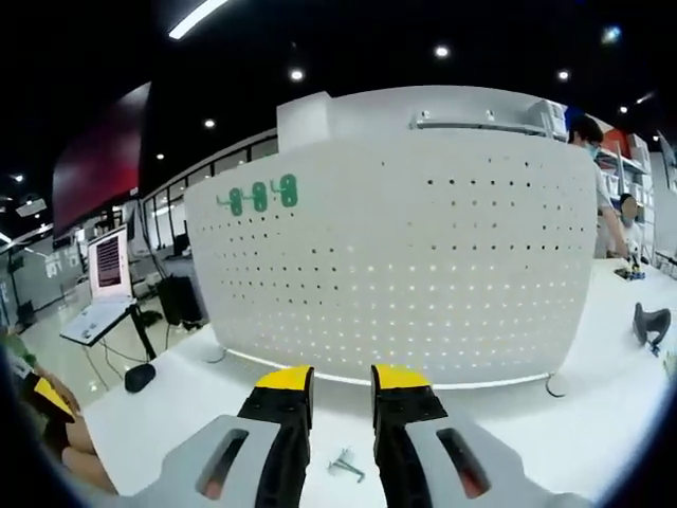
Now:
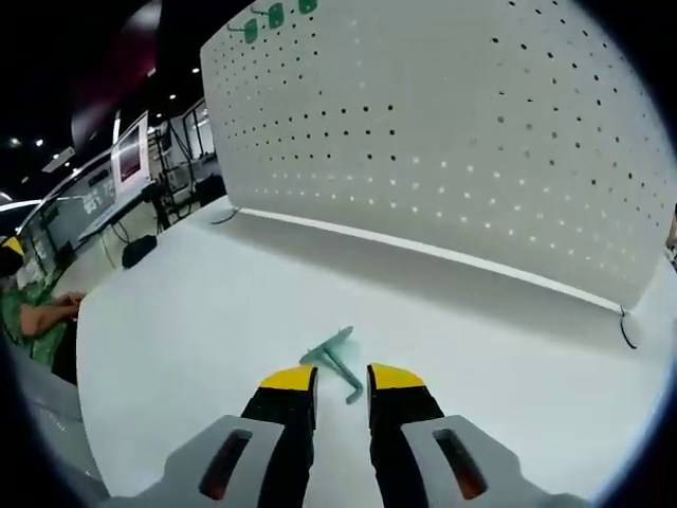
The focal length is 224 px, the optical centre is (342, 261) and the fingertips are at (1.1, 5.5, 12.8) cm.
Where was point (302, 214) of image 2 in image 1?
[286, 359]
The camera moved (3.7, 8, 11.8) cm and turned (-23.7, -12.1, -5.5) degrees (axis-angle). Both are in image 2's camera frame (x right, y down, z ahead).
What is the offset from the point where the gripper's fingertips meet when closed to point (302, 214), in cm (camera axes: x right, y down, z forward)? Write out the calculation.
In image 1: (286, 359)
Lens distortion: too large to triangulate
Estimated depth ≈ 31.5 cm
Right of the camera ≈ -5.8 cm
Down from the camera ≈ -6.9 cm
Offset = (right, down, depth) - fingertips = (-5.8, -6.9, 31.5) - (1.1, 5.5, 12.8) = (-6.9, -12.4, 18.7) cm
Between the fingers? no
